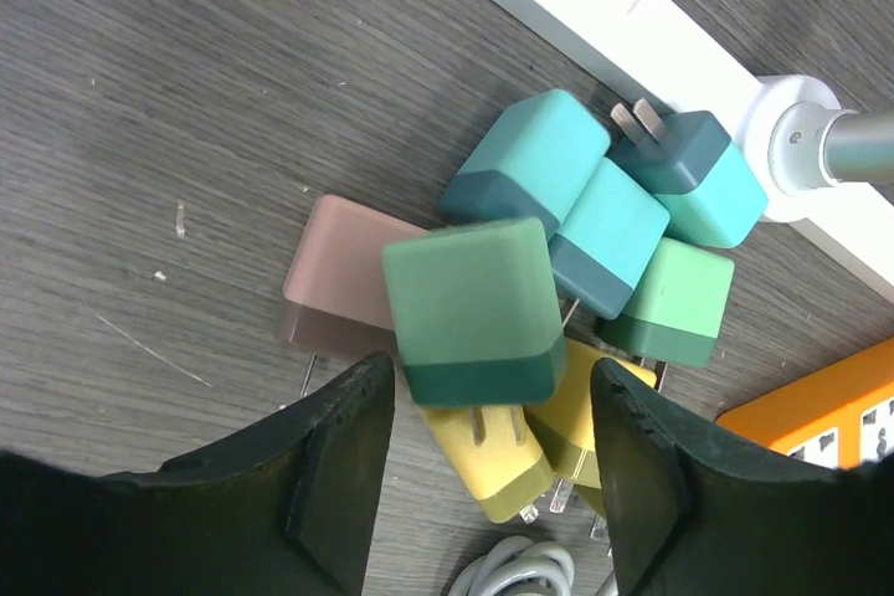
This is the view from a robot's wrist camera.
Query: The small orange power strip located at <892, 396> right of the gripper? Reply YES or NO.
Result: YES
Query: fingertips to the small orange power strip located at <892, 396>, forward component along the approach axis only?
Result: 4.8 cm
